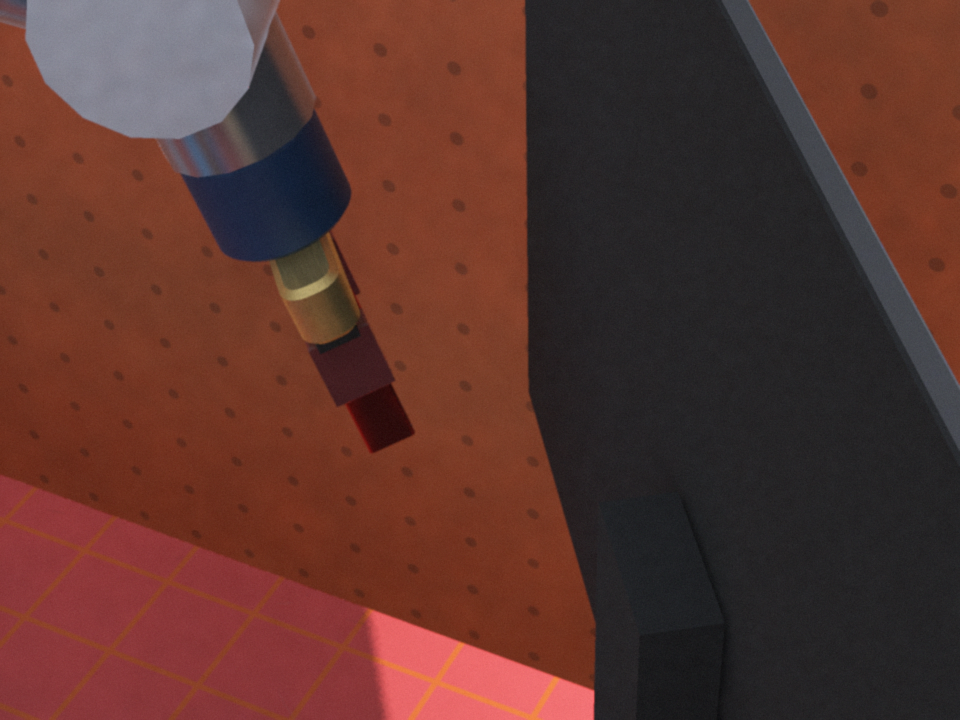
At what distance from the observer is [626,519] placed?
1.949 feet

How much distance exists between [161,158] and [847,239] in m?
0.742

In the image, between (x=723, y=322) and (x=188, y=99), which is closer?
(x=723, y=322)

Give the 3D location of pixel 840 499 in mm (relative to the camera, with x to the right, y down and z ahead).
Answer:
(80, 31, 437)

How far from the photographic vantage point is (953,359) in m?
0.933

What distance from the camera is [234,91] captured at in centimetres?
72.7

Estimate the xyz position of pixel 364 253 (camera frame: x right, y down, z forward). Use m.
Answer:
(-0.063, -0.058, 1.074)

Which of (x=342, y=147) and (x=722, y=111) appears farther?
(x=342, y=147)

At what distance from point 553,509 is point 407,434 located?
288 mm

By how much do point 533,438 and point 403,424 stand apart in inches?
10.12

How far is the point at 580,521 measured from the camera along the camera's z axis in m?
0.811

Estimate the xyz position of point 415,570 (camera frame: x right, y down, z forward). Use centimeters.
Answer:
(-4.0, 13.1, 122.2)

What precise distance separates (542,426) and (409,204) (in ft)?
0.651

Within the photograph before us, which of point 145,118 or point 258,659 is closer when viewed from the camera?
point 145,118

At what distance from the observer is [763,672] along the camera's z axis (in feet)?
1.736

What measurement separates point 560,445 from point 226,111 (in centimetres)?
21.2

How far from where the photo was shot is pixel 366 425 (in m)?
0.847

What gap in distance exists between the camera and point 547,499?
112.6 centimetres

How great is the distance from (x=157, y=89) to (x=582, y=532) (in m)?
0.250

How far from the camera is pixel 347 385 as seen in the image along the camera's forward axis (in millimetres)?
820

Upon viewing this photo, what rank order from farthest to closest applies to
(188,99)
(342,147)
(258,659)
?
(342,147) > (258,659) > (188,99)

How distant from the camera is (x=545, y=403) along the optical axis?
868 mm

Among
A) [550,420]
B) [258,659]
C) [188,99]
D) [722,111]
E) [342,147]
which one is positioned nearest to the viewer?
[722,111]
